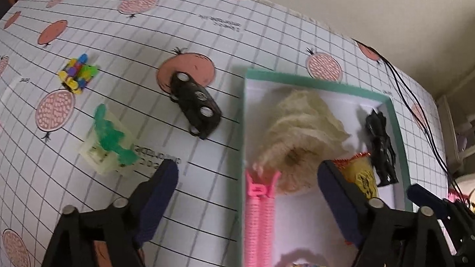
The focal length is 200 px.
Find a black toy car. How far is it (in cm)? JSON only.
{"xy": [201, 109], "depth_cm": 17.4}
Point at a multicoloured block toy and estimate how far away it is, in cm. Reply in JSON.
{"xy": [76, 76], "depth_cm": 16.3}
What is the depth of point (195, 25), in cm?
26.6
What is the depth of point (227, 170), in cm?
18.5
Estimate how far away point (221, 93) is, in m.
0.22
